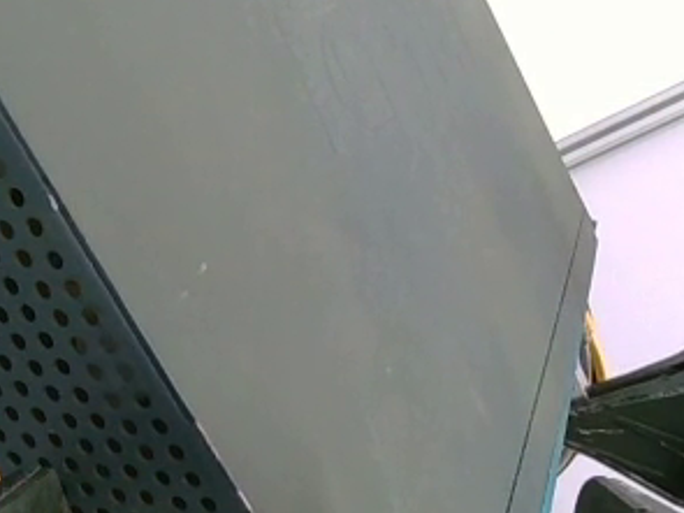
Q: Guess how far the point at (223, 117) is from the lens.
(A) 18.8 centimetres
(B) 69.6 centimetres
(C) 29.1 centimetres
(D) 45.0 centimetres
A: (A)
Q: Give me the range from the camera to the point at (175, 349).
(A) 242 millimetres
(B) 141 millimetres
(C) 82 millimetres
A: (B)
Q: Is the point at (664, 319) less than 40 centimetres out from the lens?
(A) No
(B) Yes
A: (A)
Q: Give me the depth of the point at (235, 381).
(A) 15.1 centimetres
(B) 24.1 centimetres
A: (A)
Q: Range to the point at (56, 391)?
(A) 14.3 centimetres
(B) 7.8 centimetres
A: (A)
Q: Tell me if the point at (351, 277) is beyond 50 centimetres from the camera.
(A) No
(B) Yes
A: (A)
